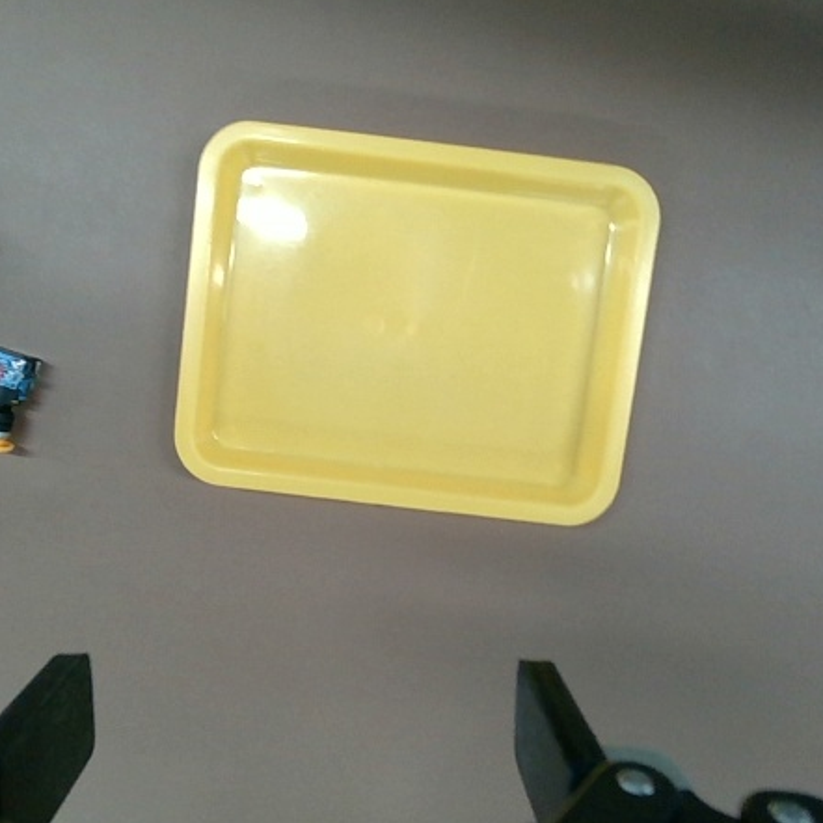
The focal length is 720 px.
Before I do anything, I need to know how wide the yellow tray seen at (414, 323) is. 33.7 cm
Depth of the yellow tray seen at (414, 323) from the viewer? 55.4 cm
